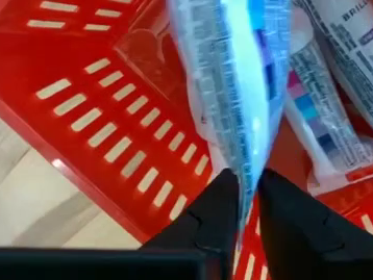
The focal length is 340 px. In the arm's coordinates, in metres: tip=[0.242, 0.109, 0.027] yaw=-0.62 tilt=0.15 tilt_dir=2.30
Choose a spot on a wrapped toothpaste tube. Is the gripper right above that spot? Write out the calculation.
Wrapped toothpaste tube: at (227, 58)
Going straight down, the gripper lands at: (251, 142)
Gap right in the image ~ -0.003 m
Gap up in the image ~ 0.043 m
Image right, in the arm's axes = (cos(yaw), sin(yaw)) = (cos(-0.62), sin(-0.62)) = (0.814, -0.581)
Image up, in the arm's axes = (-sin(yaw), cos(yaw)) = (0.581, 0.814)
Move = gap right * image right + gap up * image up = -0.003 * (0.814, -0.581) + 0.043 * (0.581, 0.814) = (0.023, 0.037) m
Goal = tip + move = (0.242, 0.109) + (0.023, 0.037) = (0.265, 0.146) m
Distance to move = sqrt(0.023**2 + 0.037**2) = 0.044 m
Lined up (within 0.02 m)? 0.044 >= 0.02, so no
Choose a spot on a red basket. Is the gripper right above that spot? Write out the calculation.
Red basket: at (77, 89)
Going straight down, the gripper lands at: (251, 142)
Gap right in the image ~ -0.057 m
Gap up in the image ~ 0.028 m
Image right, in the arm's axes = (cos(yaw), sin(yaw)) = (cos(-0.62), sin(-0.62)) = (0.814, -0.581)
Image up, in the arm's axes = (-sin(yaw), cos(yaw)) = (0.581, 0.814)
Move = gap right * image right + gap up * image up = -0.057 * (0.814, -0.581) + 0.028 * (0.581, 0.814) = (-0.030, 0.056) m
Goal = tip + move = (0.242, 0.109) + (-0.030, 0.056) = (0.212, 0.165) m
Distance to move = sqrt((-0.030)**2 + 0.056**2) = 0.064 m
Lined up (within 0.02 m)? 0.064 >= 0.02, so no
